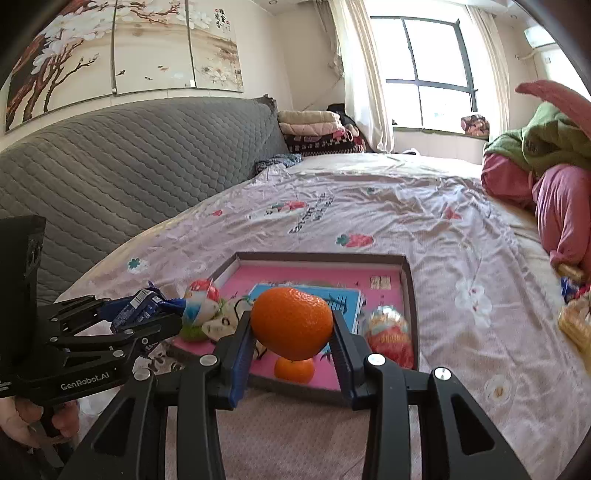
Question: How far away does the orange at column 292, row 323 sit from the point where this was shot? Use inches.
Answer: 3.7 in

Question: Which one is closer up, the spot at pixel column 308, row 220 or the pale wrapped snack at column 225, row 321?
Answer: the pale wrapped snack at column 225, row 321

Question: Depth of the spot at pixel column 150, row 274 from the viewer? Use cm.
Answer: 43.3 cm

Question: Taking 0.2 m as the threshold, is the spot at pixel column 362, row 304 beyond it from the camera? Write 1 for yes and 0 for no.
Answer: 1

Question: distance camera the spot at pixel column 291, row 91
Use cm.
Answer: 226.6 cm

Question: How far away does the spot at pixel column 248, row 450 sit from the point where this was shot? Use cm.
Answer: 14.3 cm

